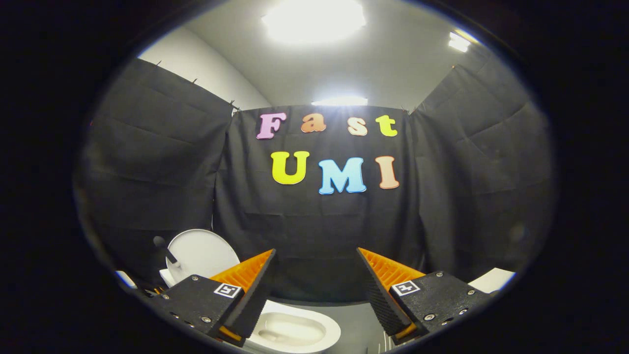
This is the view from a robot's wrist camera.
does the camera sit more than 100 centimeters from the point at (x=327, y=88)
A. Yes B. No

A.

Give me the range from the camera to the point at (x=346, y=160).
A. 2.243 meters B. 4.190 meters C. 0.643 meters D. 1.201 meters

D.

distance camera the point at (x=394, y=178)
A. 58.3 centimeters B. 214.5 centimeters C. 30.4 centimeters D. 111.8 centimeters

D.

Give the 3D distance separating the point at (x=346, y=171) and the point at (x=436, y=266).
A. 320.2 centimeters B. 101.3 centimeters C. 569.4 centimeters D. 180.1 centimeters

B.

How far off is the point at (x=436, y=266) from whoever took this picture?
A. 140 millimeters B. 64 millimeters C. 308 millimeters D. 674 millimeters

D.

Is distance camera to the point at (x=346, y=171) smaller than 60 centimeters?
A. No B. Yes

A.

